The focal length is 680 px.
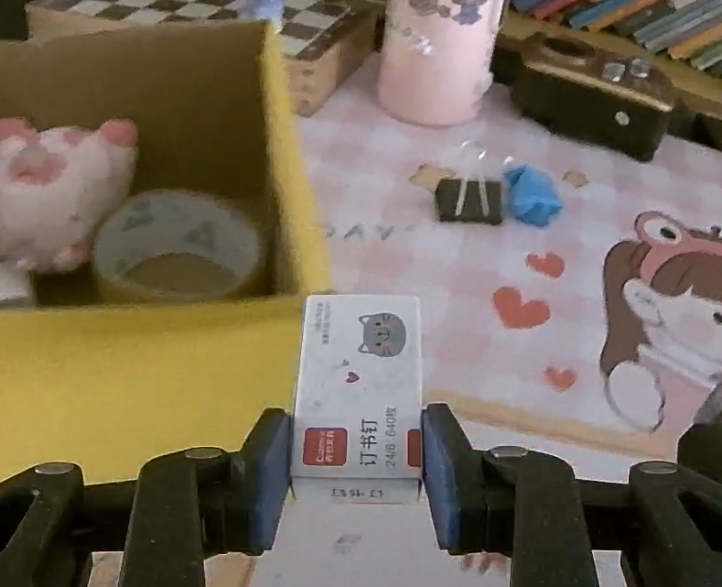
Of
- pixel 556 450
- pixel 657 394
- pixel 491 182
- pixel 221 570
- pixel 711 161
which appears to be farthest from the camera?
pixel 711 161

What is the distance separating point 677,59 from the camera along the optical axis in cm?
60.5

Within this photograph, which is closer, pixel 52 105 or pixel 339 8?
pixel 52 105

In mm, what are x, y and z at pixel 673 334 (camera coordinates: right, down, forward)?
(185, 26, 374)

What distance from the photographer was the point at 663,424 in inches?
12.76

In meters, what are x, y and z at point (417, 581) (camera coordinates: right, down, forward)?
(0.022, 0.115, 0.253)

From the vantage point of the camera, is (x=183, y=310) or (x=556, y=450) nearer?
(x=183, y=310)

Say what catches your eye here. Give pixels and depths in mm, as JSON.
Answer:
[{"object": "table", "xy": [452, 286], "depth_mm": 382}, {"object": "plush toy", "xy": [59, 194], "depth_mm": 283}, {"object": "tape roll", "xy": [177, 244], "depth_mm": 363}, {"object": "crumpled wrapper", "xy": [532, 194], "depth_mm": 421}, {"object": "binder clip", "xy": [468, 201], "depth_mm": 422}, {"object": "cylinder container", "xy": [447, 11], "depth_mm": 446}]

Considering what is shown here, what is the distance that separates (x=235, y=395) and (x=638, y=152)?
1.406 feet

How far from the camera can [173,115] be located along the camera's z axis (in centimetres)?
36.1

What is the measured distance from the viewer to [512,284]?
389mm

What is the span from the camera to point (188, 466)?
0.096 metres

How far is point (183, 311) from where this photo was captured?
18.4 centimetres

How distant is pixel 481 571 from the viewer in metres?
0.259

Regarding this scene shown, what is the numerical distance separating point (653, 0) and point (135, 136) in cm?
51.0

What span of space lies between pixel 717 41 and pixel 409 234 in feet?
1.394

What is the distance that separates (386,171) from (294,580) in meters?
0.291

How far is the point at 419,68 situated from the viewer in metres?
0.480
